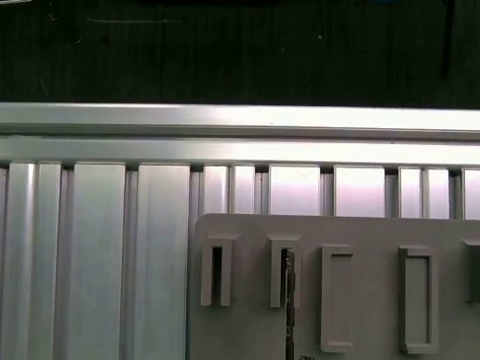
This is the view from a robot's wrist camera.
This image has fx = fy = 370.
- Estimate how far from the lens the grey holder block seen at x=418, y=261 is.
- around 20.6 centimetres
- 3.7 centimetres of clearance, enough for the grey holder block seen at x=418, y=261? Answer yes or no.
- yes
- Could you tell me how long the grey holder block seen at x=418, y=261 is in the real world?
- around 5.9 centimetres
